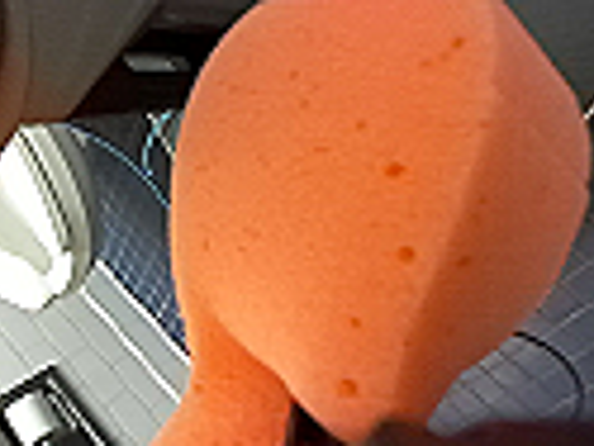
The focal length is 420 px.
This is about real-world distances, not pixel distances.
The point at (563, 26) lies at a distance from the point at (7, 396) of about 128 cm.
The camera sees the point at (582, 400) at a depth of 74 cm.
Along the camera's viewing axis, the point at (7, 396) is 98 cm out.
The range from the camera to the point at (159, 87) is 21 cm.
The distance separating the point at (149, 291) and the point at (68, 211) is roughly 60 cm.
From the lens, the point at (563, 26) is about 36 cm away.
